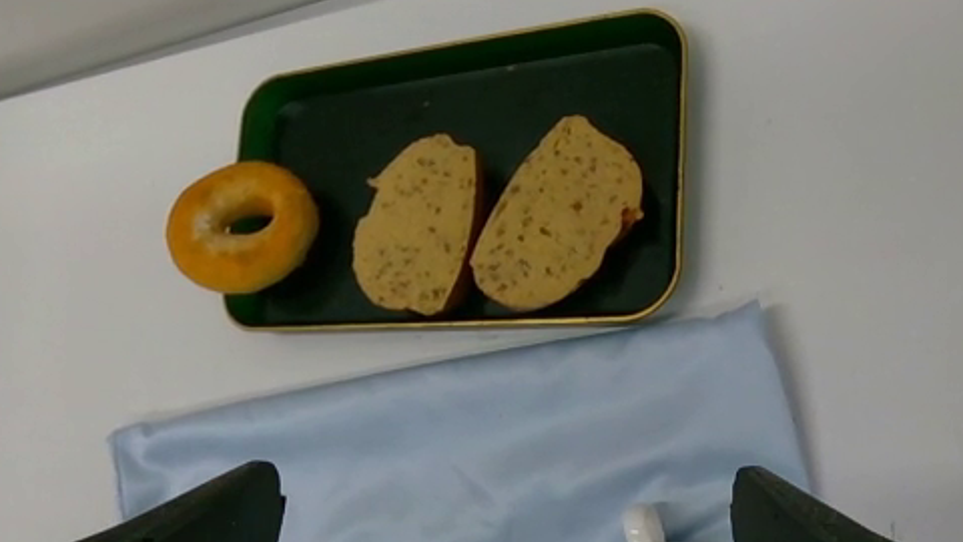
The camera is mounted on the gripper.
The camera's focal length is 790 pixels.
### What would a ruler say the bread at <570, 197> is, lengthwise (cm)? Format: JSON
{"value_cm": 10.9}

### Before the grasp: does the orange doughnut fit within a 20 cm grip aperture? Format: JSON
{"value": true}

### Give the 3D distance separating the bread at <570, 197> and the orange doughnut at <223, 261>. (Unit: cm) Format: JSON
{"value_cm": 22.7}

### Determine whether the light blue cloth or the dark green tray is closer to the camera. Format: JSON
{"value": "light blue cloth"}

